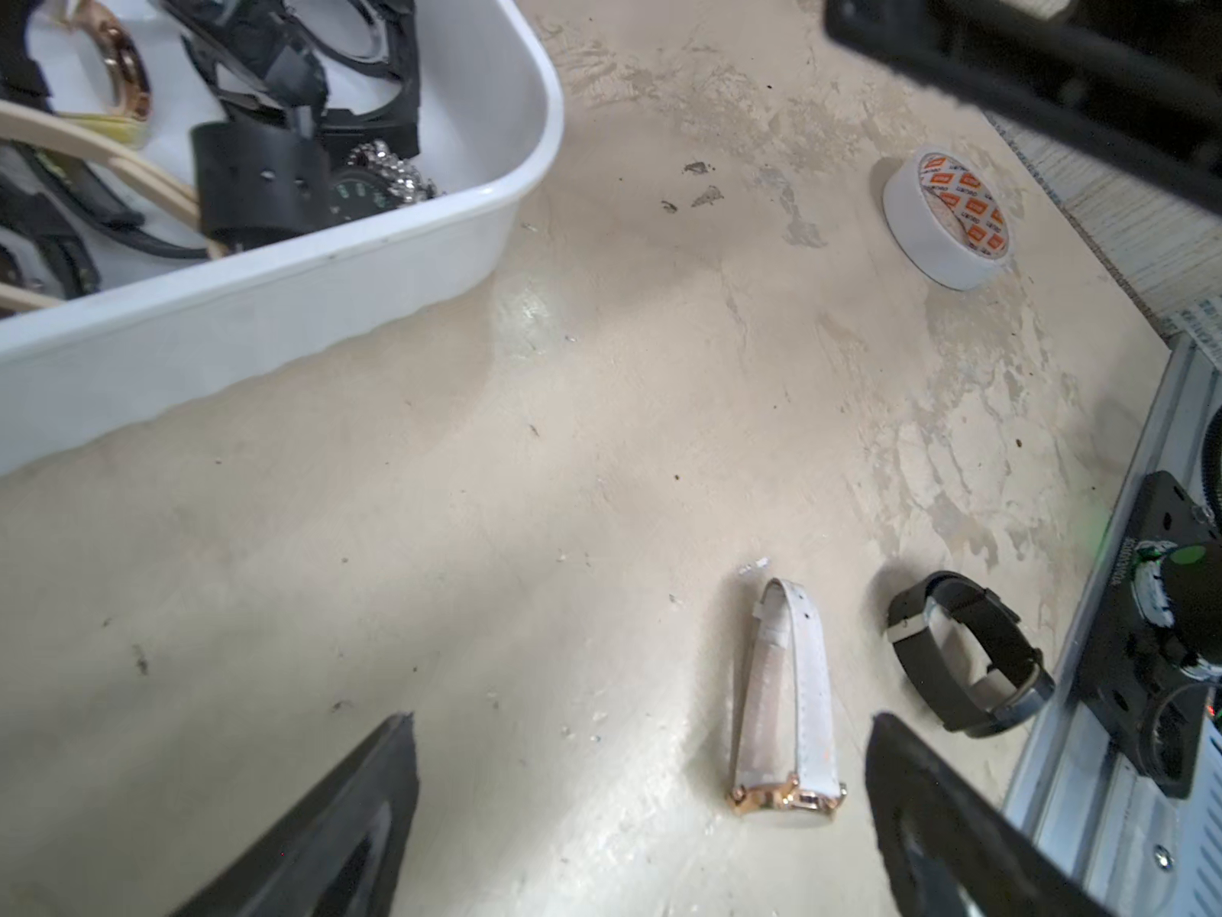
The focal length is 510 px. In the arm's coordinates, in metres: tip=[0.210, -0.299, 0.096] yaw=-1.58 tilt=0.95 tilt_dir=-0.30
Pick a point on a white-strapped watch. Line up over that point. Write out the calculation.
White-strapped watch: at (768, 791)
Spot straight below the gripper: (553, 718)
Gap right in the picture ≈ 0.064 m
Gap up in the picture ≈ -0.019 m
Picture right, in the arm's axes = (cos(yaw), sin(yaw)) = (cos(-1.58), sin(-1.58)) = (-0.009, -1.000)
Picture up, in the arm's axes = (-sin(yaw), cos(yaw)) = (1.000, -0.009)
Move = gap right × picture right + gap up × picture up = 0.064 × (-0.009, -1.000) + (-0.019) × (1.000, -0.009) = (-0.020, -0.064) m
New position = tip + move = (0.210, -0.299) + (-0.020, -0.064) = (0.190, -0.363) m
Length of the move = √((-0.020)² + (-0.064)²) = 0.067 m
Lined up already (within 0.02 m)? 0.067 ≥ 0.02, so no
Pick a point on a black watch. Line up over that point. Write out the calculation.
Black watch: at (982, 708)
Spot straight below the gripper: (553, 718)
Gap right in the picture ≈ 0.156 m
Gap up in the picture ≈ 0.001 m
Picture right, in the arm's axes = (cos(yaw), sin(yaw)) = (cos(-1.58), sin(-1.58)) = (-0.009, -1.000)
Picture up, in the arm's axes = (-sin(yaw), cos(yaw)) = (1.000, -0.009)
Move = gap right × picture right + gap up × picture up = 0.156 × (-0.009, -1.000) + 0.001 × (1.000, -0.009) = (0.000, -0.156) m
New position = tip + move = (0.210, -0.299) + (0.000, -0.156) = (0.210, -0.455) m
Length of the move = √(0.000² + (-0.156)²) = 0.156 m
Lined up already (within 0.02 m)? 0.156 ≥ 0.02, so no
